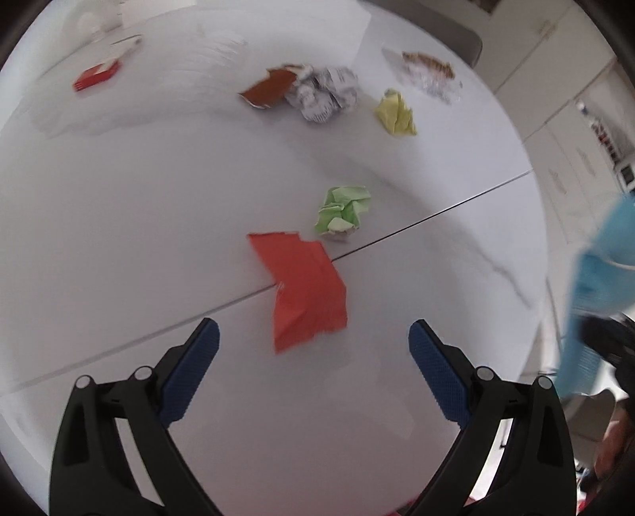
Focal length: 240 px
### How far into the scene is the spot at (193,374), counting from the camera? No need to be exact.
approx. 8 cm

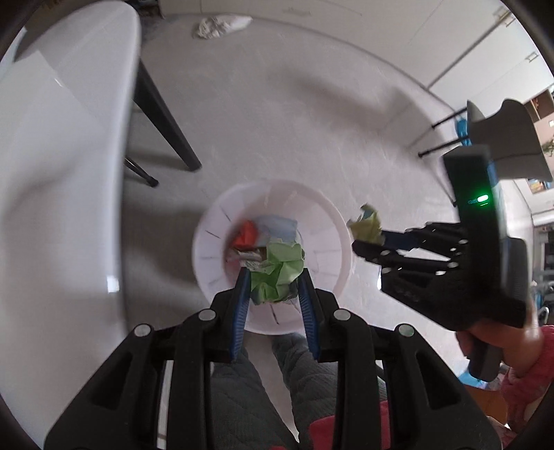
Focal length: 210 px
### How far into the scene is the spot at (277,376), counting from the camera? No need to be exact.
approx. 79 cm

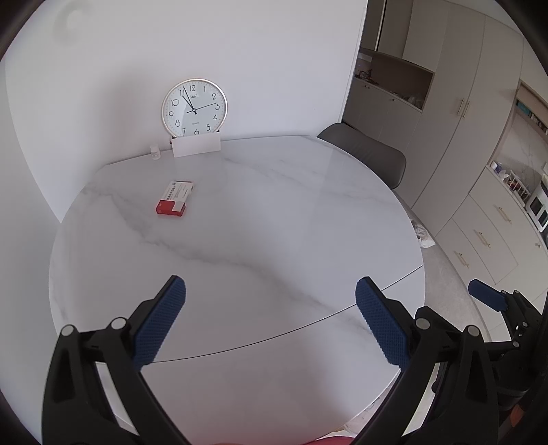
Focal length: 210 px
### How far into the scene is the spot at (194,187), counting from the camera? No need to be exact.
approx. 64 cm

